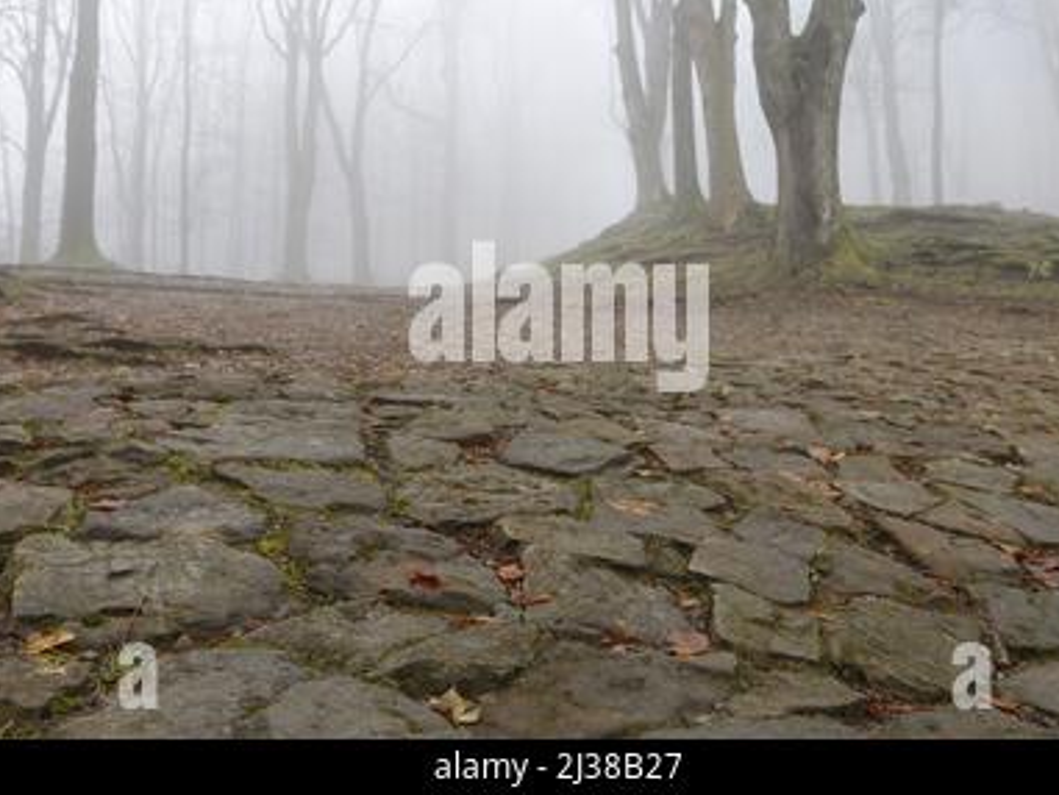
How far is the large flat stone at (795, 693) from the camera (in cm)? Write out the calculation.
Endpoints: (724, 706), (866, 697)
Real span ≈ 33.3 cm
Span in pixels = sqrt((866 - 724)^2 + (706 - 697)^2) = 142 px
Focal length ≈ 990 px
Distance = focal length * real span / span in pixels = 990 * 33.3 / 142 = 232.2 cm
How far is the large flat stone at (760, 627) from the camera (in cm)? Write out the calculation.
Endpoints: (711, 609), (821, 646)
Real span ≈ 31.1 cm
Span in pixels = sqrt((821 - 711)^2 + (646 - 609)^2) = 116 px
Distance = focal length * real span / span in pixels = 990 * 31.1 / 116 = 265.4 cm
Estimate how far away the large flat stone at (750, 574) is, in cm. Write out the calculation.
Endpoints: (695, 546), (812, 588)
Real span ≈ 37.8 cm
Span in pixels = sqrt((812 - 695)^2 + (588 - 546)^2) = 124 px
Distance = focal length * real span / span in pixels = 990 * 37.8 / 124 = 301.8 cm
